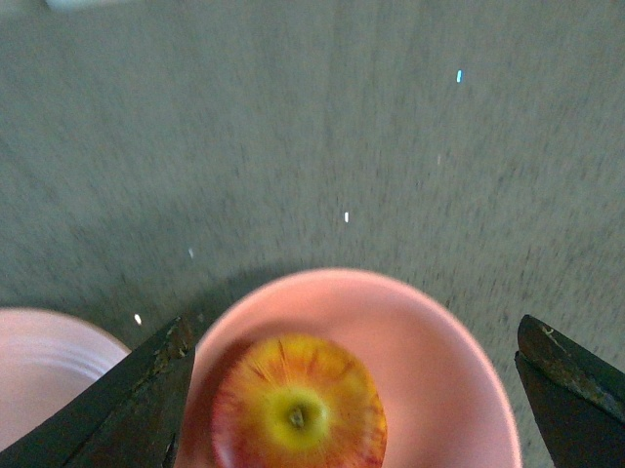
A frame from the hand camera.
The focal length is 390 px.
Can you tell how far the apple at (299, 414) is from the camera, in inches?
About 5.5 in.
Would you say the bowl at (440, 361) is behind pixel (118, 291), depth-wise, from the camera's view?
No
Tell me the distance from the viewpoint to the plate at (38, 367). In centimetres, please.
It's about 19.3 cm away.
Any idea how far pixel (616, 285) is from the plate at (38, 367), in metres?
Just about 0.333 m.
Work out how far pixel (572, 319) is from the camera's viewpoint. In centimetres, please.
Approximately 22.9 cm.
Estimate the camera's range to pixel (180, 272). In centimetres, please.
23.6 cm from the camera.
